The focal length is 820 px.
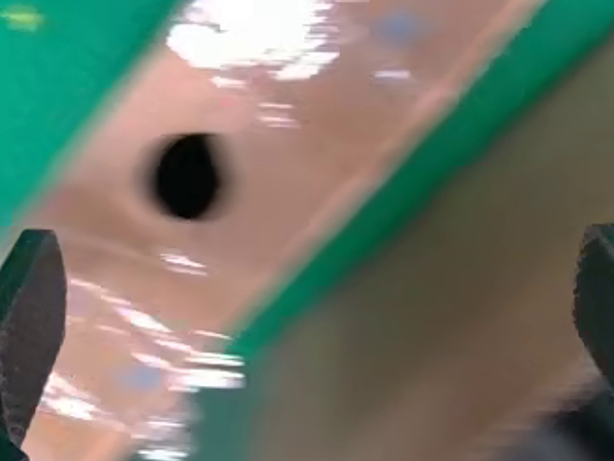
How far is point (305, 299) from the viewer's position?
448 millimetres

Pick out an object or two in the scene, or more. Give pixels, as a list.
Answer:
- box [295,103]

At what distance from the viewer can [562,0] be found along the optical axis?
0.373 m

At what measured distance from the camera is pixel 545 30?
379 millimetres

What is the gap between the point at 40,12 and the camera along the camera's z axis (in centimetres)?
39.0

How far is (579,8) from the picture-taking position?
1.226 feet
